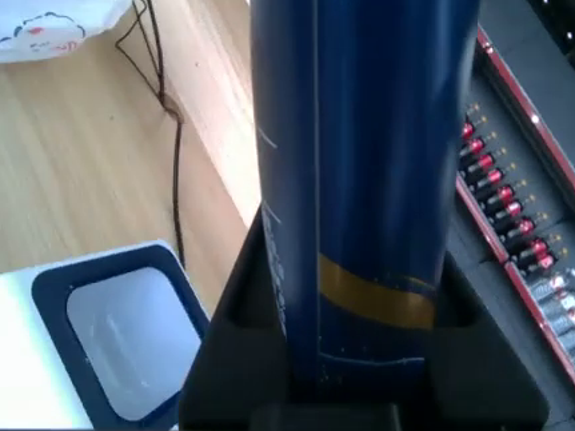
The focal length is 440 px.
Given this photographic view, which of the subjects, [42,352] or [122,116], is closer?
[42,352]

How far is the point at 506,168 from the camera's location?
1.661 meters

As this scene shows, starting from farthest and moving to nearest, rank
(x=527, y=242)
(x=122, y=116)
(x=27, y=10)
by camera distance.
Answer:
(x=527, y=242) > (x=122, y=116) > (x=27, y=10)

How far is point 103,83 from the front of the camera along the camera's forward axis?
1.340 feet

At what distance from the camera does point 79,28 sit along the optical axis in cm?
30.6

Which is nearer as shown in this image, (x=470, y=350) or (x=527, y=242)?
(x=470, y=350)

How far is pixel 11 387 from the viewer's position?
16.4 cm

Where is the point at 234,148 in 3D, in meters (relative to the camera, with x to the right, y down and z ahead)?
(-0.064, -0.082, 0.539)

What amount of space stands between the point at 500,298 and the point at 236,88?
1.626m

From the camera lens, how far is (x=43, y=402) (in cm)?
16.5

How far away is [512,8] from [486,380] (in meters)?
1.976

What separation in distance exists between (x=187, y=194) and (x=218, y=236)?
0.053 m

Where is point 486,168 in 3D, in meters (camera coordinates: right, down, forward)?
(0.773, -0.180, 1.653)

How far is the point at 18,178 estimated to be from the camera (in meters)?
0.272

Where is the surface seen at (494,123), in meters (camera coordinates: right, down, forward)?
(0.853, -0.378, 1.749)

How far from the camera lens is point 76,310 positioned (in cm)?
18.7

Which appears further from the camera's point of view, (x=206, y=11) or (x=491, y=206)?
(x=491, y=206)

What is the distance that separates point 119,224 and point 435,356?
11.82 inches

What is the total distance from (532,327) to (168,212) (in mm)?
1774

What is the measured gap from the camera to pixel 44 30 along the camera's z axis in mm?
287

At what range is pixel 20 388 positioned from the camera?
0.164 meters

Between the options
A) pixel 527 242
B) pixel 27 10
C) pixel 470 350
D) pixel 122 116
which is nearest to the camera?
pixel 470 350

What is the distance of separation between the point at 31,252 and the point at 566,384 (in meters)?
2.008
